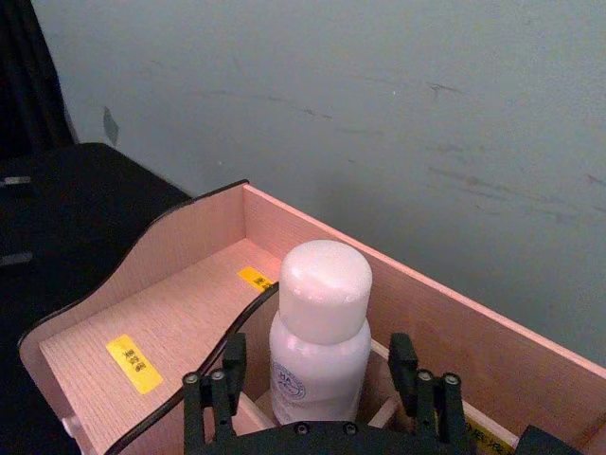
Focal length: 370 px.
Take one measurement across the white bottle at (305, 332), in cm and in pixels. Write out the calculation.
Actual size ~ 4.2 cm
Opposite edges: (270, 332), (369, 333)
Apparent size = sqrt((369 - 270)**2 + (333 - 332)**2) = 99 px
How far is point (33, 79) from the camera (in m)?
0.746
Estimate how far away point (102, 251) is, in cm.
45.4
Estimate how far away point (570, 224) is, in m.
0.239
